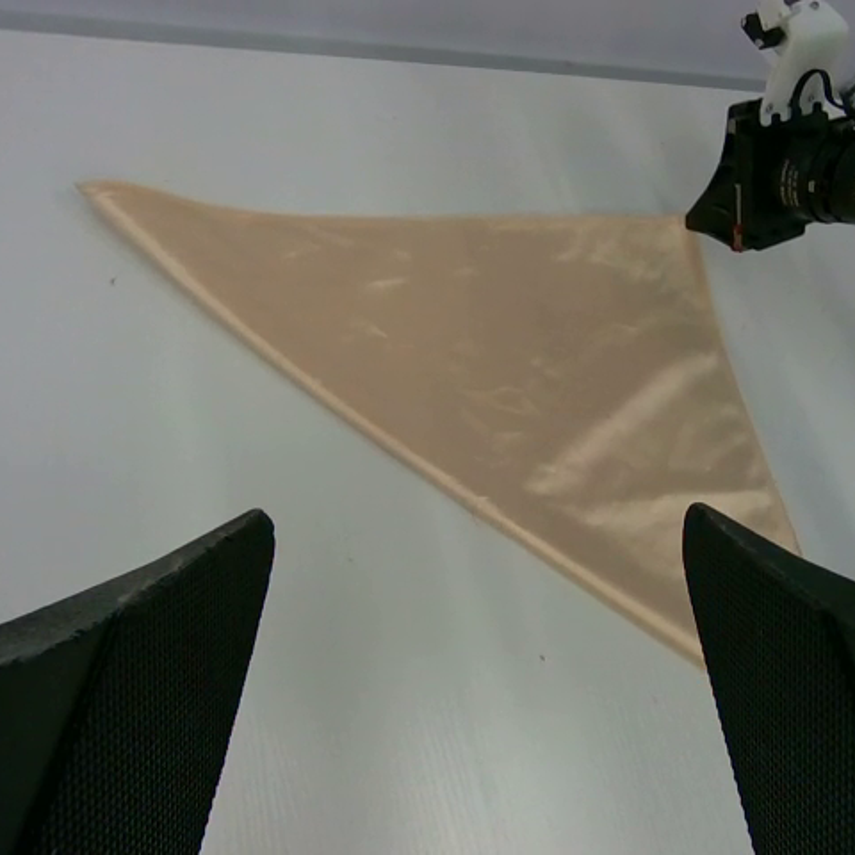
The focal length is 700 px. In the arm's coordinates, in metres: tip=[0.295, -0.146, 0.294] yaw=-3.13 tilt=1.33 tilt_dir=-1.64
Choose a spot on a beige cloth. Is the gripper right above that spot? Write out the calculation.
Beige cloth: at (537, 360)
Spot straight below the gripper: (313, 666)
Error right in the picture ~ 0.141 m
Error up in the picture ~ 0.221 m
Picture right, in the arm's axes = (cos(yaw), sin(yaw)) = (cos(-3.13), sin(-3.13)) = (-1.000, -0.012)
Picture up, in the arm's axes = (-sin(yaw), cos(yaw)) = (0.012, -1.000)
Move = error right * picture right + error up * picture up = 0.141 * (-1.000, -0.012) + 0.221 * (0.012, -1.000) = (-0.138, -0.223) m
Goal = tip + move = (0.295, -0.146) + (-0.138, -0.223) = (0.157, -0.369) m
Distance to move = sqrt((-0.138)**2 + (-0.223)**2) = 0.262 m
Lined up (within 0.02 m)? 0.262 >= 0.02, so no
